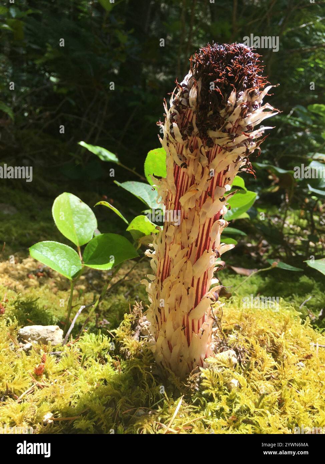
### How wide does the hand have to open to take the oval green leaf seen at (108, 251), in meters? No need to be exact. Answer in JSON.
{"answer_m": 0.03}

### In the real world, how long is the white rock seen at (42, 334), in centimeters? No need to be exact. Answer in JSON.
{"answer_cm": 4}

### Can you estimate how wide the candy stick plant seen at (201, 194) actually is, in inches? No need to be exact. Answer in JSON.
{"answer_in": 2}

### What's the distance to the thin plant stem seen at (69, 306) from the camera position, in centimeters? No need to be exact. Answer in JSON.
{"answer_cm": 44}

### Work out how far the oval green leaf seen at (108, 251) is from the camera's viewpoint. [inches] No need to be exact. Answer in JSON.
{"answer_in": 17}

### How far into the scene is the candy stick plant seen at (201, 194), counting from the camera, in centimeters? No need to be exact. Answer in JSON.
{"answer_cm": 35}

